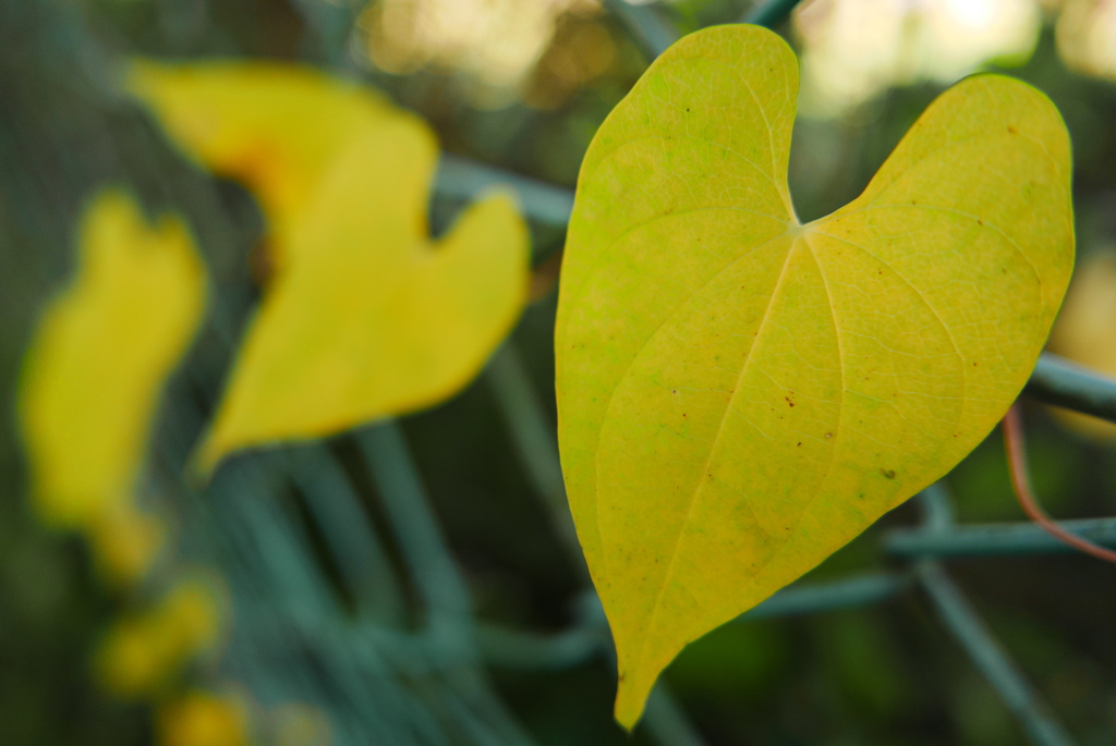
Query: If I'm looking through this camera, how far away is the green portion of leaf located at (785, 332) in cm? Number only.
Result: 8.8
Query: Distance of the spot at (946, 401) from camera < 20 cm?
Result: yes
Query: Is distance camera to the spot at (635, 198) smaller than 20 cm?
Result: yes
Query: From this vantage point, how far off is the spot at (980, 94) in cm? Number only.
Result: 8.4
